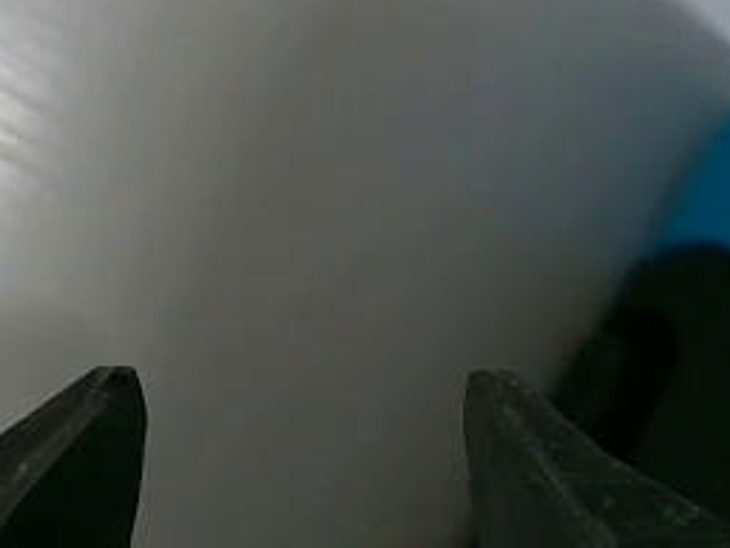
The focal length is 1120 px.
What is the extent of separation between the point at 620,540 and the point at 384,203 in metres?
0.159

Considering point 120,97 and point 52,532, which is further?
point 120,97

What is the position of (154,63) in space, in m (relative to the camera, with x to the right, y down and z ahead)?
(-0.039, -0.038, 0.202)

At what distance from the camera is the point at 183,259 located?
0.211 metres

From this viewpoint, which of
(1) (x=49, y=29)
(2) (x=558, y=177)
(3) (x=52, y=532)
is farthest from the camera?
(2) (x=558, y=177)

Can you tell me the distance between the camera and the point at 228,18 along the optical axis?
0.211 metres

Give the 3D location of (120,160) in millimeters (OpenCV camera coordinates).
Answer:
(-44, -21, 200)

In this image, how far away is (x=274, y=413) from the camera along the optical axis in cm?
22.9

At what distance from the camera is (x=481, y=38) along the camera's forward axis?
0.825ft

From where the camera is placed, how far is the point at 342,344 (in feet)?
0.779

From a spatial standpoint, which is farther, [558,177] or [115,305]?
[558,177]

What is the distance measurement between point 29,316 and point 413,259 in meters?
0.088

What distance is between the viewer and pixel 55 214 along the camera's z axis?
0.194m

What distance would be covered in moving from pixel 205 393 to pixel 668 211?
0.480 ft

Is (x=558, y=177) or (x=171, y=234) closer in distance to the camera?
(x=171, y=234)

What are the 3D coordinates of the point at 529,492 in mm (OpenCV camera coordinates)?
(15, 20, 102)

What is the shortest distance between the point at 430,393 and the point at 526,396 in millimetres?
126

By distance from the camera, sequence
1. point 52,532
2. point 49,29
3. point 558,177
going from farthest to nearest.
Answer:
point 558,177 → point 49,29 → point 52,532

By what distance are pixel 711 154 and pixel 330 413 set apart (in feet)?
0.446

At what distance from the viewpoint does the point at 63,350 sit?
198mm

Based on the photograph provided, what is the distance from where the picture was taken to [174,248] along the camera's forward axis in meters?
0.210

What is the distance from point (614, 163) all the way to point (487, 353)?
62mm

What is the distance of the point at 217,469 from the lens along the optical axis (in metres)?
0.222
